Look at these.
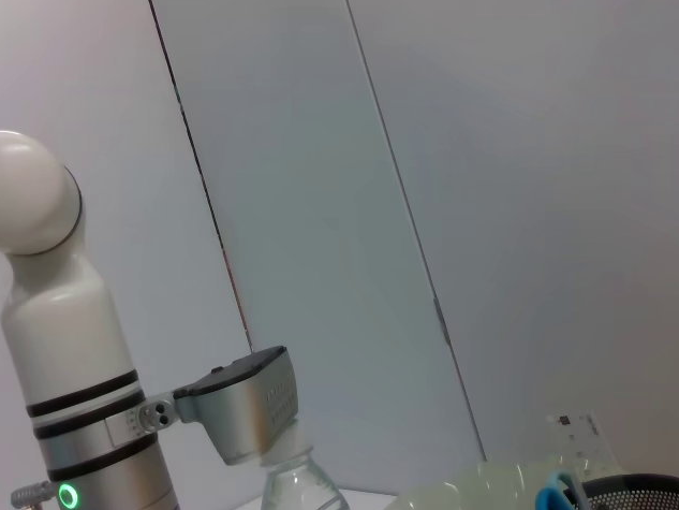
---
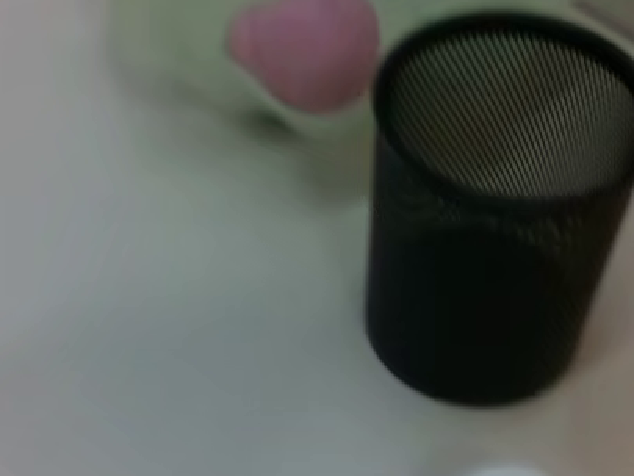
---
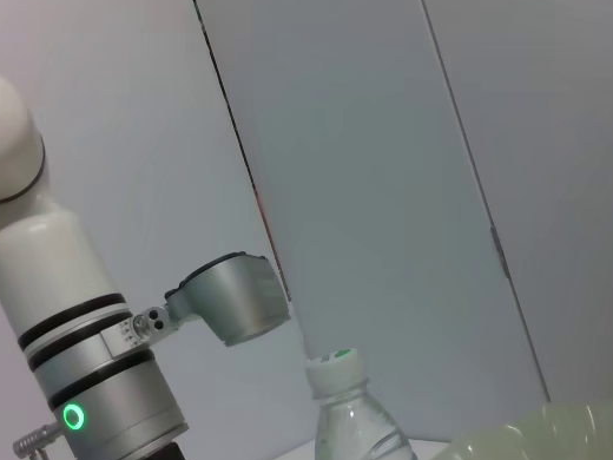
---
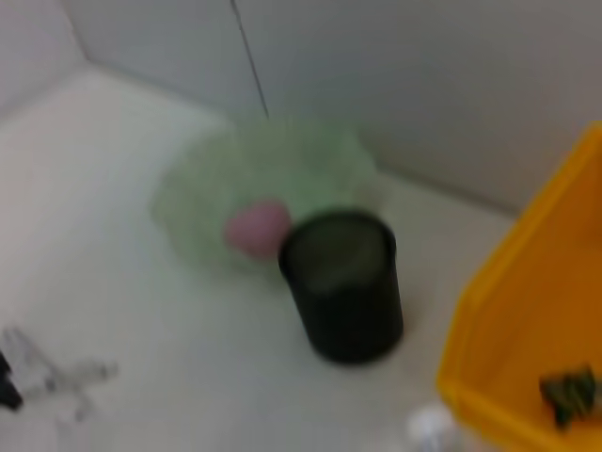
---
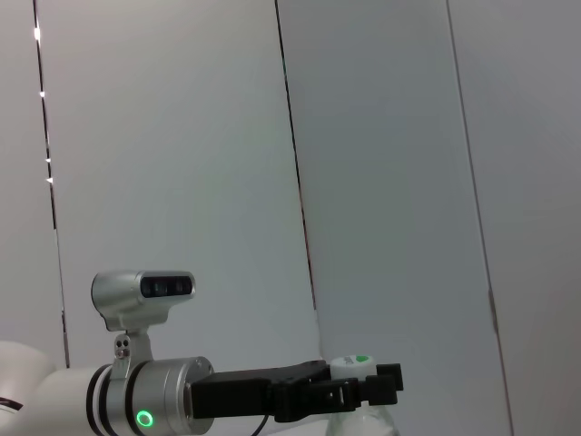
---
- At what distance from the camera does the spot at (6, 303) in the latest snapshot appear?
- about 74.4 cm
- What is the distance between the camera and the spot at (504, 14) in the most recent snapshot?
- about 57.0 cm
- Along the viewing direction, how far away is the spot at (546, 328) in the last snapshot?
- about 55.7 cm
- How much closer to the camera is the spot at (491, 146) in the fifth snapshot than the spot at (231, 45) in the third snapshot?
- 31.5 cm
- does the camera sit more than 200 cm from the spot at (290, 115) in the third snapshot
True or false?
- false
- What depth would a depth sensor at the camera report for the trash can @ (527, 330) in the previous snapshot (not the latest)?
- about 43.3 cm
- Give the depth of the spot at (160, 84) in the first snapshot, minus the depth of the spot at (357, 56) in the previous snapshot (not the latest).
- 43.3 cm
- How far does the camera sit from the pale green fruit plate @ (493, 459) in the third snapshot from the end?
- about 55.3 cm
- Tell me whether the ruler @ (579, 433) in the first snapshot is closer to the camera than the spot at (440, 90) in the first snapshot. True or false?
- true
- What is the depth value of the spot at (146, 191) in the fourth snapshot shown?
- about 64.4 cm
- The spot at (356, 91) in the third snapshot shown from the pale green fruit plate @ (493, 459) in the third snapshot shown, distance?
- about 37.9 cm
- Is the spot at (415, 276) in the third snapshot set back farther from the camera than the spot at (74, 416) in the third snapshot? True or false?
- true
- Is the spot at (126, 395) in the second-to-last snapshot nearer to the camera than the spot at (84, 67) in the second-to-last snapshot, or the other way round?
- the spot at (126, 395) in the second-to-last snapshot
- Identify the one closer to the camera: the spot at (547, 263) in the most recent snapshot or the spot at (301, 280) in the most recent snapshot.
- the spot at (547, 263) in the most recent snapshot
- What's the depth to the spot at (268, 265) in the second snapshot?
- about 36.9 cm
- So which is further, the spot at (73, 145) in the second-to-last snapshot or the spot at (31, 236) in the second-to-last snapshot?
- the spot at (73, 145) in the second-to-last snapshot
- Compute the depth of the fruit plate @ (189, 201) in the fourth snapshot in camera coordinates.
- about 57.4 cm
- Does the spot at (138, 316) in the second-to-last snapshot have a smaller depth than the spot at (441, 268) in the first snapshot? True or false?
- true
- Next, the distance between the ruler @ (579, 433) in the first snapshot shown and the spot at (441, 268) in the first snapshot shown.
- about 27.2 cm
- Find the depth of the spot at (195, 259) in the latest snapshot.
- about 87.0 cm
